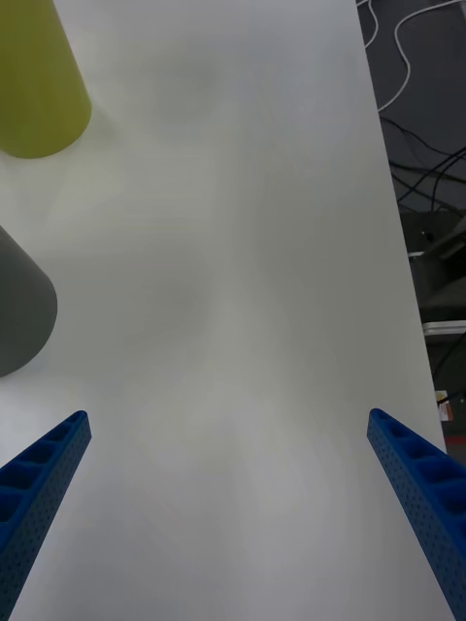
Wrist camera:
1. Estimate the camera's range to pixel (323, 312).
I'd estimate 43 cm.
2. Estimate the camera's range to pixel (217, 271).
I'd estimate 46 cm.
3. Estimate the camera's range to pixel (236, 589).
I'd estimate 35 cm.
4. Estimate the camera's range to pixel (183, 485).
I'd estimate 39 cm.
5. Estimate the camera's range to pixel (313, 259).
I'd estimate 45 cm.
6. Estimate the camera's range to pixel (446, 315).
I'd estimate 84 cm.
